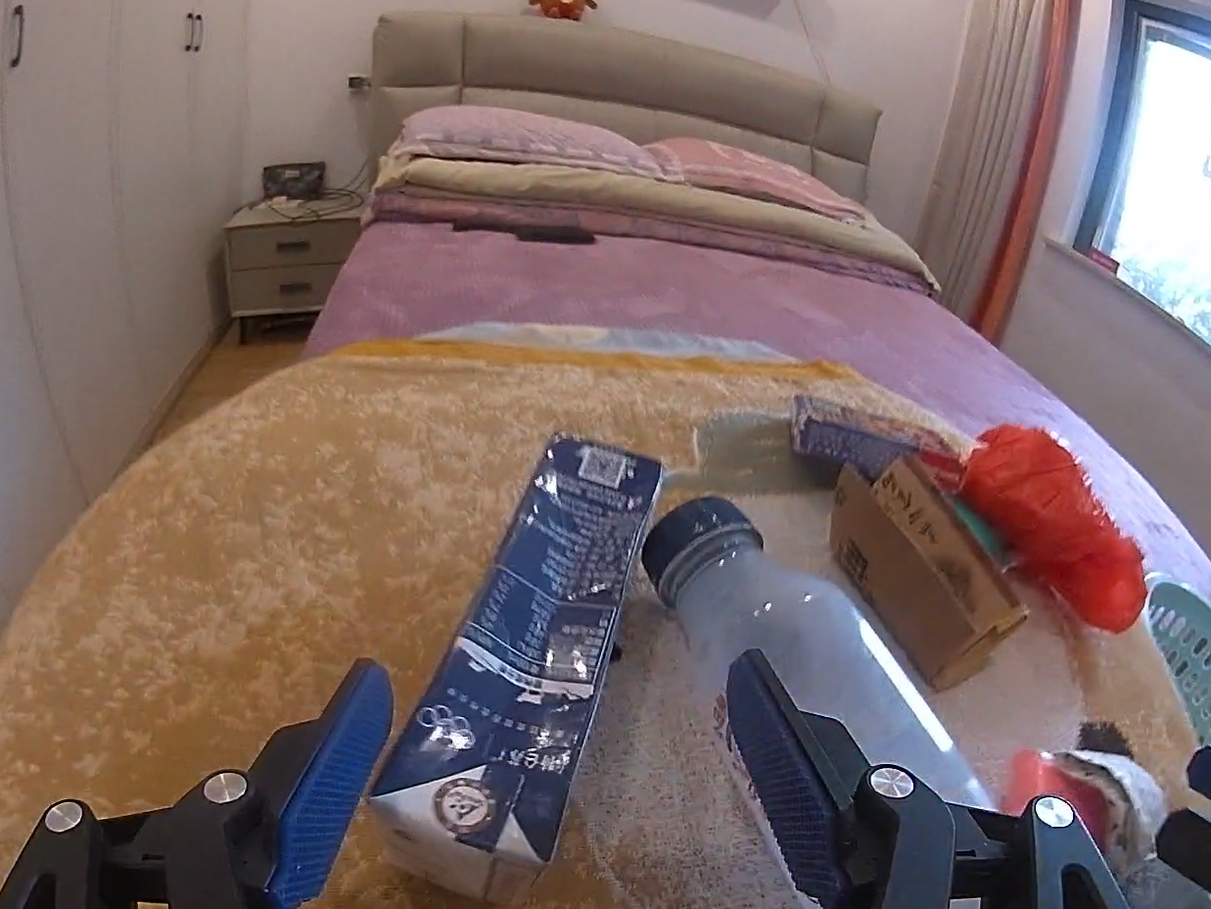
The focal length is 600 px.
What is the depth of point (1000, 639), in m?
0.18
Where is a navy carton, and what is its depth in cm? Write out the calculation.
Location: (528, 647)
Endpoints: (450, 644), (601, 690)
Size in pixels = sqrt((601 - 450)^2 + (690 - 644)^2) = 158 px
True size ≈ 3.5 cm
Depth = focal length * true size / size in pixels = 600 * 3.5 / 158 = 13.3 cm
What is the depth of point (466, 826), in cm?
10.1
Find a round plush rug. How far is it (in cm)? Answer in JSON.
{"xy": [189, 571], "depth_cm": 19.2}
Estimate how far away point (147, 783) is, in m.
0.14
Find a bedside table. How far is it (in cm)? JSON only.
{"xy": [288, 258], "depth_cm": 170.0}
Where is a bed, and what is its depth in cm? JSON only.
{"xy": [660, 297], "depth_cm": 106.3}
